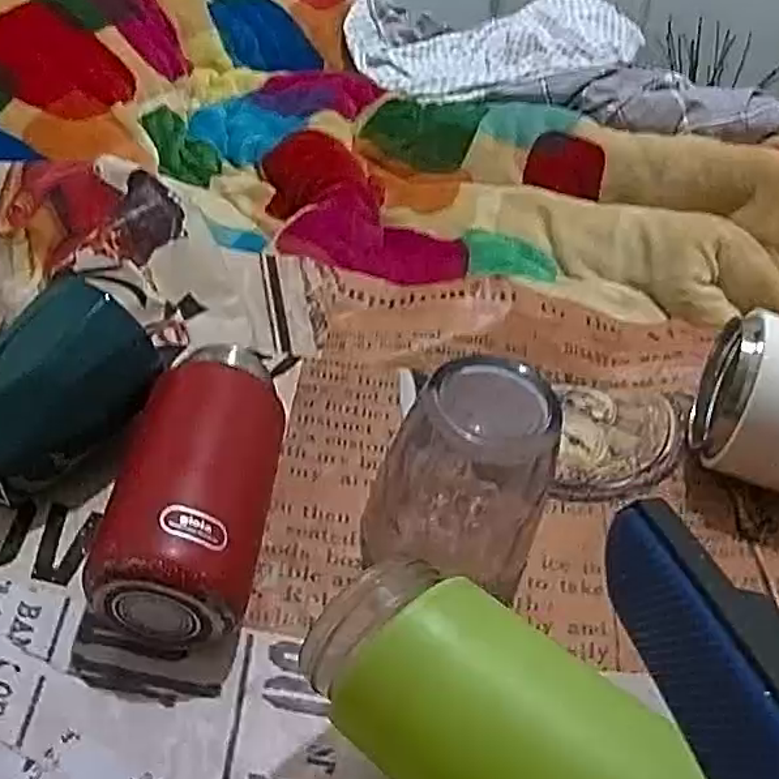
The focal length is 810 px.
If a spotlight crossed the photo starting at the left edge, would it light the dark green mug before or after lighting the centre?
Before
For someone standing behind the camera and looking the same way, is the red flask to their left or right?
Left
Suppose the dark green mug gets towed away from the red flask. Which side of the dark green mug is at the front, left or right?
Left
